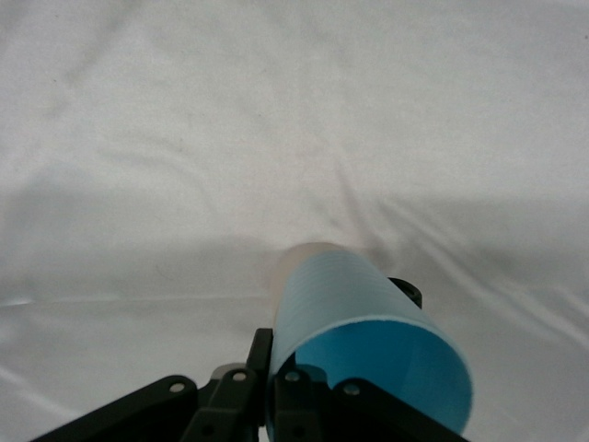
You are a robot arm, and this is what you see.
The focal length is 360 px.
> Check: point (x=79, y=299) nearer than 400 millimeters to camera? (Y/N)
Y.
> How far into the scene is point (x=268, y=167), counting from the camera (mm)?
316 millimeters.
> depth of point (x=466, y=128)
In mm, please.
335 millimeters.
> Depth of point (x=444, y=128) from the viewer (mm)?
332 millimeters.
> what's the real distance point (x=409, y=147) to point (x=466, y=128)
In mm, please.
59 millimeters.
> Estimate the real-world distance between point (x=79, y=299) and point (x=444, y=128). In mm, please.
364 millimeters.
